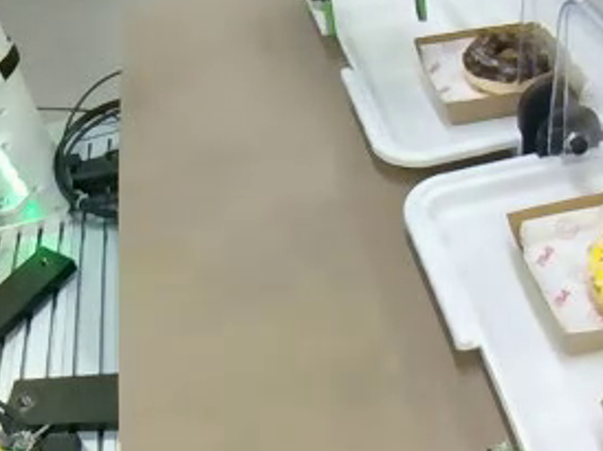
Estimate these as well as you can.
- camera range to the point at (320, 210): 69.0 cm
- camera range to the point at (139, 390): 56.9 cm
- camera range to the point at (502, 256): 59.8 cm
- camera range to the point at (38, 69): 279.4 cm
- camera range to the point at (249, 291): 62.8 cm
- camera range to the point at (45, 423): 72.1 cm
